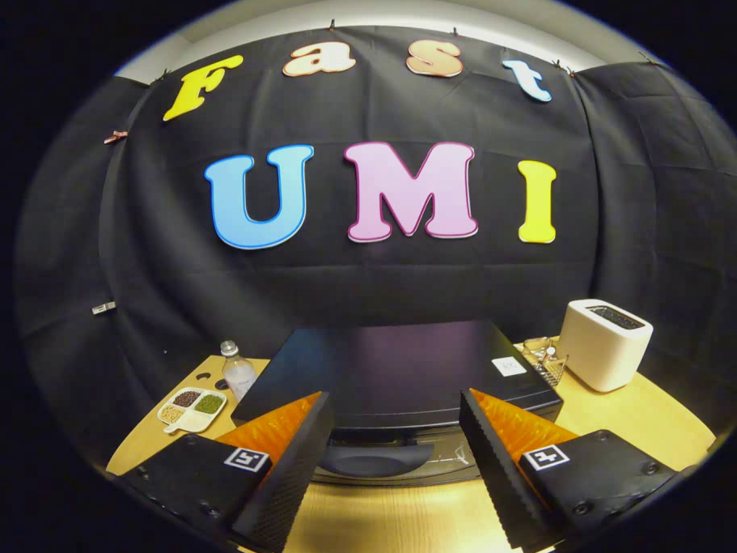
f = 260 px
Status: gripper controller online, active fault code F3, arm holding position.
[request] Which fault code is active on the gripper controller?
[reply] The active fault code is F3.
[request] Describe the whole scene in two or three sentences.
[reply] A fisheye view shows two black gripper fingers with orange inserts pointing toward a large black box-shaped appliance on a light wooden table. A divided dish of beans or grains and a bottle sit to the left, and a white toaster sits to the right. Behind the table hangs a black cloth with colourful letters attached to it.
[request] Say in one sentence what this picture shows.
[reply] A robot gripper faces a wooden table holding several kitchen items, with big colourful letters on a black curtain behind it.
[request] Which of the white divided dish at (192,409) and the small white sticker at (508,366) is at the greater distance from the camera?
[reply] the white divided dish
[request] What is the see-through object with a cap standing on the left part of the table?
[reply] A plastic bottle
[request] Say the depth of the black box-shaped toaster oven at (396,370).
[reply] around 264 mm
